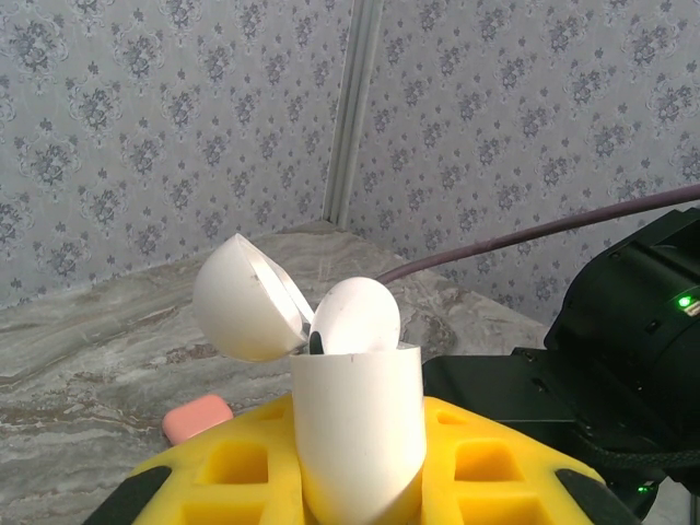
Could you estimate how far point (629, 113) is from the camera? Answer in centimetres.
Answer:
62.4 cm
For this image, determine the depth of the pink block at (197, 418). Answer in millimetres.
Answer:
399 mm
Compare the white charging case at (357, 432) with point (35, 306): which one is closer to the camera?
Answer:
the white charging case at (357, 432)
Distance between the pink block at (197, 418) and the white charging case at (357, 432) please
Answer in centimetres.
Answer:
38.6 cm
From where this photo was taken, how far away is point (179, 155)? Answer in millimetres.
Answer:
645 mm
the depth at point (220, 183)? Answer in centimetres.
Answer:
72.6 cm
